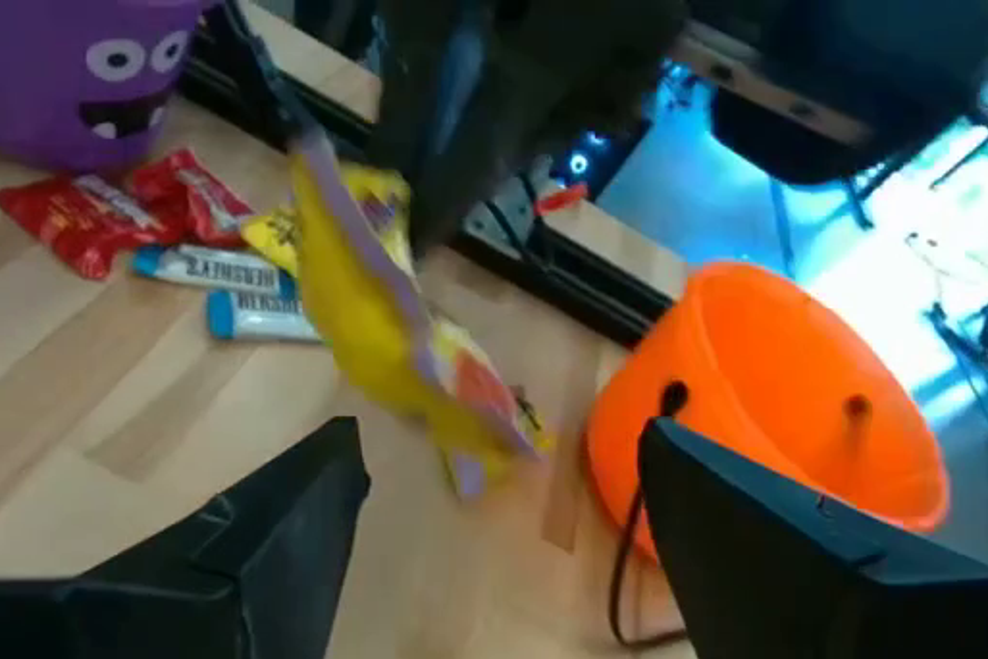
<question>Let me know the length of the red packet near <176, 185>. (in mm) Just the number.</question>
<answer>76</answer>
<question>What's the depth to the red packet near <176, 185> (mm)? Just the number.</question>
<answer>388</answer>
